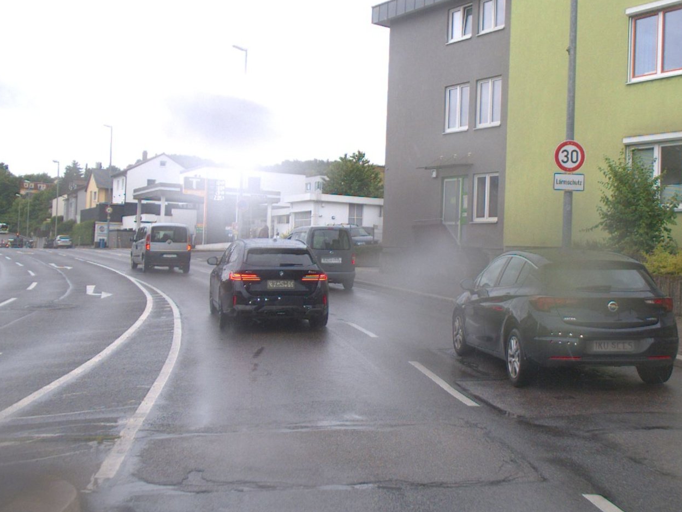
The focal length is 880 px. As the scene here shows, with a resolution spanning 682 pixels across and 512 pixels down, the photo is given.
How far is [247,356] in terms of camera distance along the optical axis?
11.9m

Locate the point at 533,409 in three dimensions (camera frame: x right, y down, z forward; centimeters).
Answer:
(190, 144, 864)

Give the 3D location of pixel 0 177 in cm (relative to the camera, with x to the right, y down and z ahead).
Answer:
(-184, -41, 485)

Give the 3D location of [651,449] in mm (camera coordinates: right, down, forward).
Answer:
(3049, 1806, 8556)

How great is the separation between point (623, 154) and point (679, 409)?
50.2ft

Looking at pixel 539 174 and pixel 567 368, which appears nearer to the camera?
pixel 567 368

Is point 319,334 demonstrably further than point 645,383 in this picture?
Yes

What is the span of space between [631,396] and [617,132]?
50.6 feet

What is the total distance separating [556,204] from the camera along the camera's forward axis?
2454 cm

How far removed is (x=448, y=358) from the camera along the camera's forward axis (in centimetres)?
1176

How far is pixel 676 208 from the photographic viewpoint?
20427mm

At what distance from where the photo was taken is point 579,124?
23991mm

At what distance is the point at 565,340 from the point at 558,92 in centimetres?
1715

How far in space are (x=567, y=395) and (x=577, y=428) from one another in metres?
0.34

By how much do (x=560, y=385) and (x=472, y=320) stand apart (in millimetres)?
3306

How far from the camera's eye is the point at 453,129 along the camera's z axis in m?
32.8

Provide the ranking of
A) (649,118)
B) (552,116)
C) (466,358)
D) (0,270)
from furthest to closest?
1. (552,116)
2. (649,118)
3. (466,358)
4. (0,270)

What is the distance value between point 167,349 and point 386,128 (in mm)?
24526

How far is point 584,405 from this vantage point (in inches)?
335

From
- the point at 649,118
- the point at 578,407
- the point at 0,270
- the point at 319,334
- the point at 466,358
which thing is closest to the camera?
the point at 0,270

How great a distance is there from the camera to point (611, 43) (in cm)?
2309

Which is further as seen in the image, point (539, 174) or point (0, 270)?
point (539, 174)

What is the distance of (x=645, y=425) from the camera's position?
8.49 m
